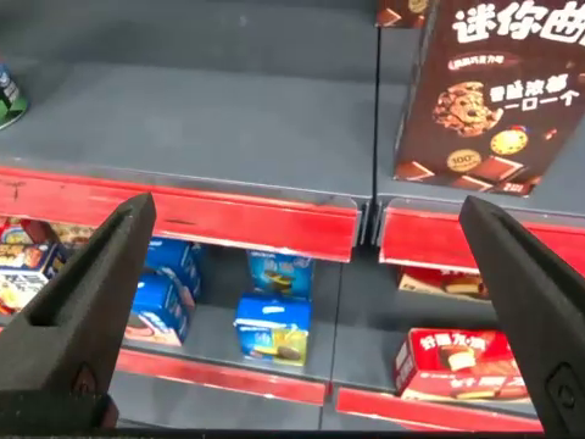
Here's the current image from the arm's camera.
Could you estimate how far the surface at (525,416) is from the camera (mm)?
Approx. 552 millimetres
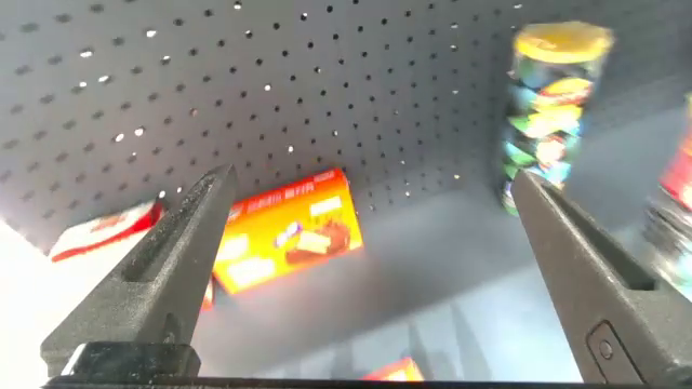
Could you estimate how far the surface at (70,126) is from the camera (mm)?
Approx. 292 millimetres
